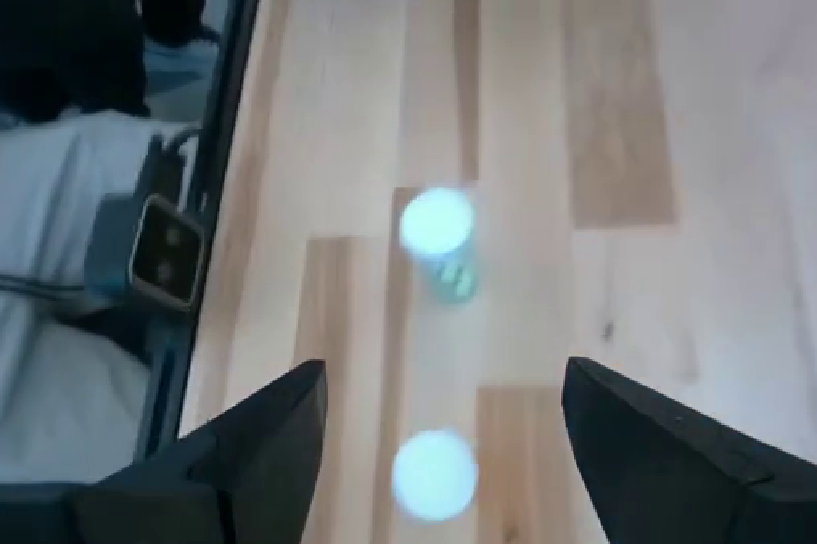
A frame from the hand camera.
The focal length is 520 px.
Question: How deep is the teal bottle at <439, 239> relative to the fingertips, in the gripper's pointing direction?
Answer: Approximately 3.4 in.

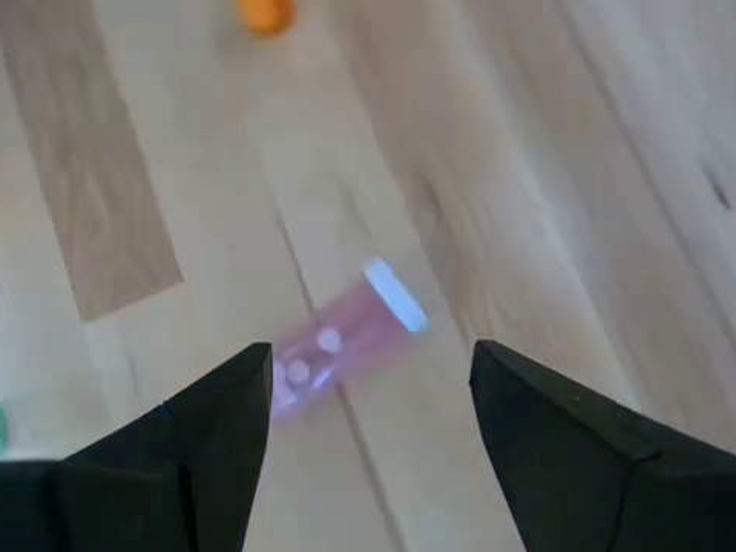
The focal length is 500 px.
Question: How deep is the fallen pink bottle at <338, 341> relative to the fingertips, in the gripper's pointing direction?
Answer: Approximately 2.4 in.

